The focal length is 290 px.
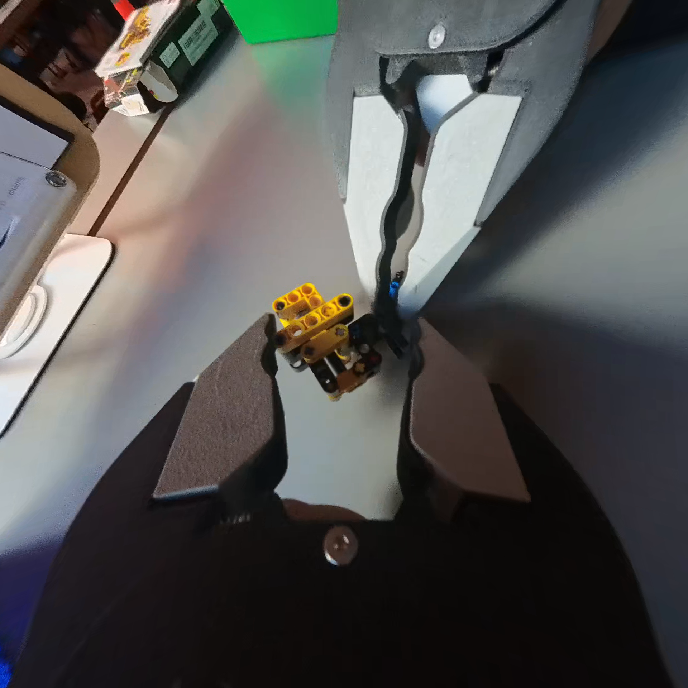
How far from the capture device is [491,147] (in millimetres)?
104

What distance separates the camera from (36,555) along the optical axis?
0.647ft

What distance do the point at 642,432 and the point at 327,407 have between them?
5.50 inches

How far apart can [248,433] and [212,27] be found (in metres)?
0.565

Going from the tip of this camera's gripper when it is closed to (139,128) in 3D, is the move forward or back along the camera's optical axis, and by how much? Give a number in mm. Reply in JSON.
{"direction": "forward", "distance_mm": 240}

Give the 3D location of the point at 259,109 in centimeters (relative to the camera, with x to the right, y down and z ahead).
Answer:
(-8.9, -24.8, 30.5)

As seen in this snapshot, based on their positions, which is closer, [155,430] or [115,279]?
[155,430]

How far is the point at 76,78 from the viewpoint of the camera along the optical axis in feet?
9.572

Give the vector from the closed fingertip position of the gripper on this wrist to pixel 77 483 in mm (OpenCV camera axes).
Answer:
(-191, 116, 56)

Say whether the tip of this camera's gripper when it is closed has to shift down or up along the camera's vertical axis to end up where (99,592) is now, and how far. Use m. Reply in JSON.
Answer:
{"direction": "down", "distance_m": 0.056}

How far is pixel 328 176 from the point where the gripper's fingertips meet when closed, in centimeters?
14.6

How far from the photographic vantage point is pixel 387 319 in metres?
0.149

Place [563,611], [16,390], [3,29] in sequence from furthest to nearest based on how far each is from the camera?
[3,29] > [16,390] > [563,611]

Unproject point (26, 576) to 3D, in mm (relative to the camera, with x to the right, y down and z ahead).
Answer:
(-214, 156, 194)

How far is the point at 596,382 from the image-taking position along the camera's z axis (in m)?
0.128

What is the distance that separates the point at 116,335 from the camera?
0.252 metres

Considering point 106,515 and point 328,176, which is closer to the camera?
point 106,515

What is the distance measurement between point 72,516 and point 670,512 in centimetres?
32.6

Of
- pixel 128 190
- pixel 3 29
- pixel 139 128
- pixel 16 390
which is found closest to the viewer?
pixel 16 390

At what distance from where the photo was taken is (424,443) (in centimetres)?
7.2

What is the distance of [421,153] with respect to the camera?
0.151m

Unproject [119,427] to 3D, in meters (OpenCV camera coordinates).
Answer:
(-0.166, 0.062, 0.213)

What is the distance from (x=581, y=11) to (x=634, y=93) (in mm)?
144

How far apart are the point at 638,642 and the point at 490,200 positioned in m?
0.120

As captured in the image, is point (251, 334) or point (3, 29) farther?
point (3, 29)

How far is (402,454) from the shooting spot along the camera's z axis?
0.077 metres
